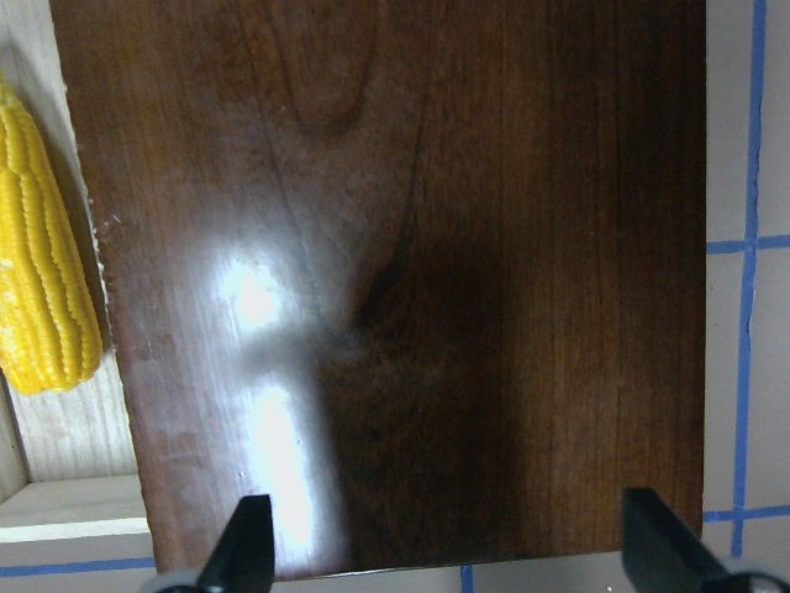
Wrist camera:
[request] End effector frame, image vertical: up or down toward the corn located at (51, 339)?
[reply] up
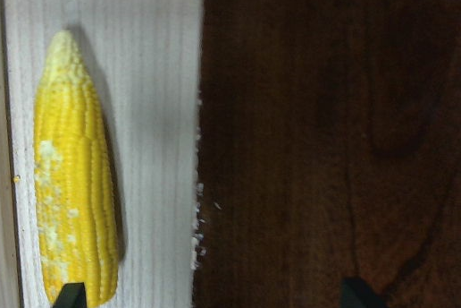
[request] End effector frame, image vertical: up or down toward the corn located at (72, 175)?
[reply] up
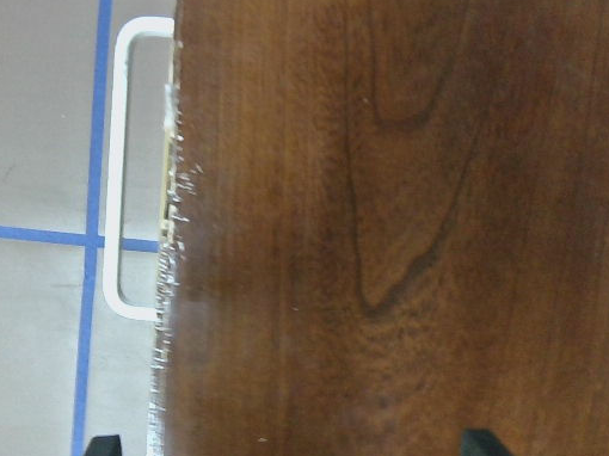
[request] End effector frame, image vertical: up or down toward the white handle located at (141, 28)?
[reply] up
